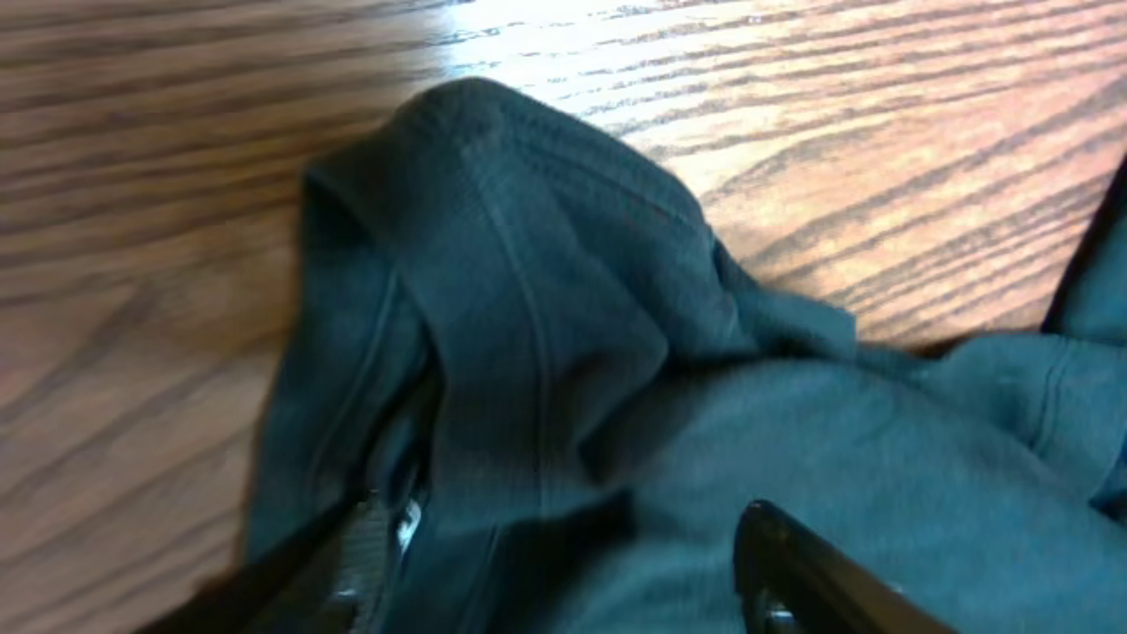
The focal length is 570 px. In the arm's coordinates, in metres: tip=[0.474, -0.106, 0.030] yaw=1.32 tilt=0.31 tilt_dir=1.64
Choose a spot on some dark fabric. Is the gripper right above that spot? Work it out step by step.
Dark fabric: at (553, 377)
Where the gripper would land: (526, 443)
Gap right in the picture ≈ 0.007 m
Gap up in the picture ≈ 0.013 m
Picture right, in the arm's axes = (cos(yaw), sin(yaw)) = (cos(1.32), sin(1.32)) = (0.248, 0.969)
Picture up, in the arm's axes = (-sin(yaw), cos(yaw)) = (-0.969, 0.248)
Move = gap right × picture right + gap up × picture up = 0.007 × (0.248, 0.969) + 0.013 × (-0.969, 0.248) = (-0.011, 0.010) m
Goal = tip + move = (0.474, -0.106) + (-0.011, 0.010) = (0.463, -0.096) m
Distance to move = √((-0.011)² + 0.010²) = 0.015 m
Lined up (within 0.02 m)? 0.015 < 0.02, so yes
